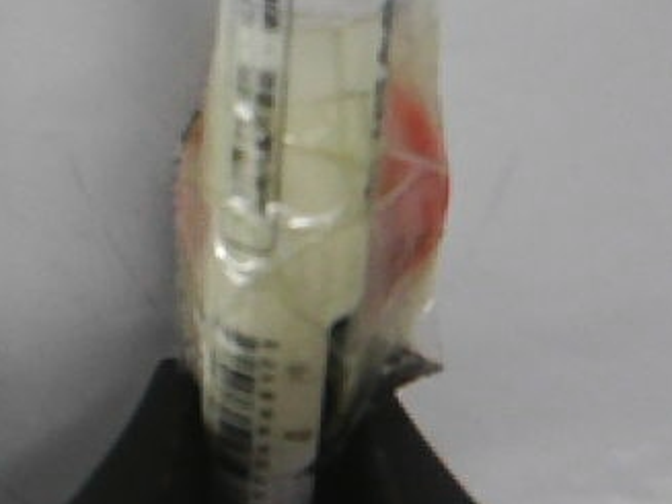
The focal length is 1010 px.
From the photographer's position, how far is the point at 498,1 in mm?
123

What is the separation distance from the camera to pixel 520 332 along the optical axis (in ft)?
0.472

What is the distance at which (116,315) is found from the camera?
13.4 cm

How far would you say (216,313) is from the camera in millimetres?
96

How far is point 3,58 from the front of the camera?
0.385ft

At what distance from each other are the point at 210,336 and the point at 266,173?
0.063ft

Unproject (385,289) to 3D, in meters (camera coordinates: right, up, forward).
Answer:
(0.005, -0.004, 0.103)

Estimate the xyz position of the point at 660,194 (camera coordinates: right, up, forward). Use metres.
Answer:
(0.043, 0.008, 0.138)

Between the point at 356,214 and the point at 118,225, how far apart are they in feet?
0.155

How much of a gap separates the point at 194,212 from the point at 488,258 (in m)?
0.053

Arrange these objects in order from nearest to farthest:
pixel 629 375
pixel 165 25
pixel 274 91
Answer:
pixel 274 91
pixel 165 25
pixel 629 375

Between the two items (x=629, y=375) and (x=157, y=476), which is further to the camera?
(x=629, y=375)

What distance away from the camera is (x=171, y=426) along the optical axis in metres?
0.097

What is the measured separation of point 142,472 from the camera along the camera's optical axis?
8.9 cm

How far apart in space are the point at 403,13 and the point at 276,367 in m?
0.039

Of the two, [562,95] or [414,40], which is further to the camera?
[562,95]

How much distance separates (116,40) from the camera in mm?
118

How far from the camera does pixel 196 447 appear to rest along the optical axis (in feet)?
0.319

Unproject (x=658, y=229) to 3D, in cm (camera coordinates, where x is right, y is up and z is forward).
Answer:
(4.3, 0.3, 14.0)

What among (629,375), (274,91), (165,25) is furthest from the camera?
(629,375)

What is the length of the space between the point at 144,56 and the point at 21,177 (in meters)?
0.022

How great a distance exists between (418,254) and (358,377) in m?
0.015
